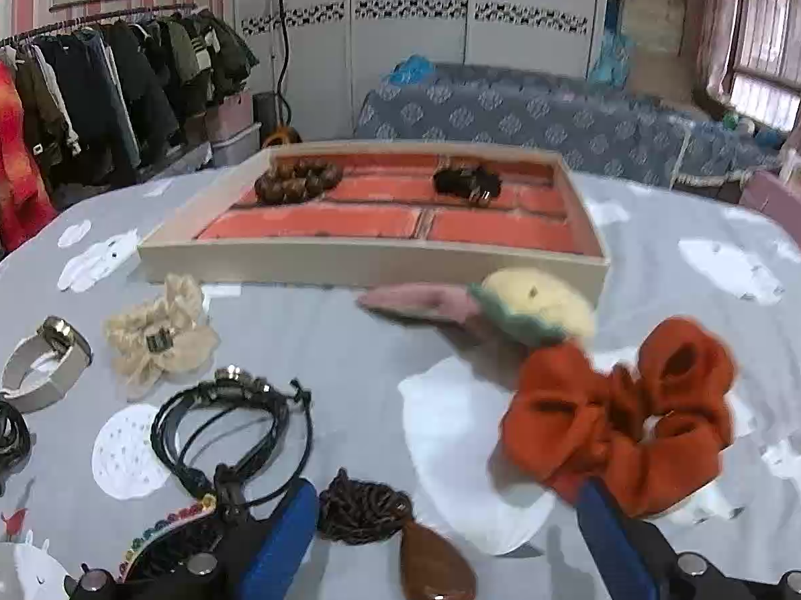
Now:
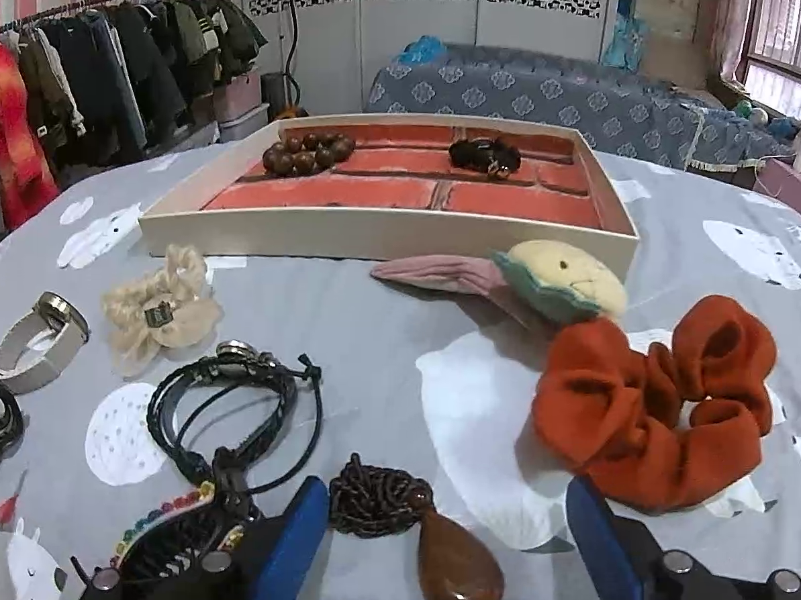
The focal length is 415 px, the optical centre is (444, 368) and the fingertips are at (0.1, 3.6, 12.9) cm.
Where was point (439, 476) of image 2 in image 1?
[419, 490]
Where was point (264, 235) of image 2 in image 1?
[257, 265]
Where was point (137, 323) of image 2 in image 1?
[139, 350]
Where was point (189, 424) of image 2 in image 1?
[190, 443]
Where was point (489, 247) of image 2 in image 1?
[466, 277]
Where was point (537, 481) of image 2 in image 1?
[509, 493]
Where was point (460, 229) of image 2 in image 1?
[439, 259]
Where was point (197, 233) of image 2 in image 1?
[193, 262]
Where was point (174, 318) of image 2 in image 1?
[174, 344]
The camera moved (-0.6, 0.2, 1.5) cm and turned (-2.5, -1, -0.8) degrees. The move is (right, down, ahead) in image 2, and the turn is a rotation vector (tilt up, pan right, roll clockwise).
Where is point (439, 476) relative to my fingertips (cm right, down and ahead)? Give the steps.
Match in image 1: (419, 490)
Lens distortion: too large to triangulate
Estimated depth ≈ 14.5 cm
Right of the camera = (x - centre x) × depth / focal length = (439 - 444) × 14.5 / 415 = -0.2 cm
Down from the camera = (y - centre y) × depth / focal length = (476 - 368) × 14.5 / 415 = 3.8 cm
Offset = (right, down, depth) - fingertips = (-0.2, 3.8, 14.5) - (0.1, 3.6, 12.9) = (-0.3, 0.2, 1.6) cm
Between the fingers? maybe
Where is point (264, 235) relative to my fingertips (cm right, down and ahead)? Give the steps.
Match in image 1: (257, 265)
Lens distortion: too large to triangulate
Estimated depth ≈ 22.7 cm
Right of the camera ≈ -11.0 cm
Down from the camera ≈ -8.1 cm
Offset = (right, down, depth) - fingertips = (-11.0, -8.1, 22.7) - (0.1, 3.6, 12.9) = (-11.1, -11.7, 9.8) cm
Between the fingers? no
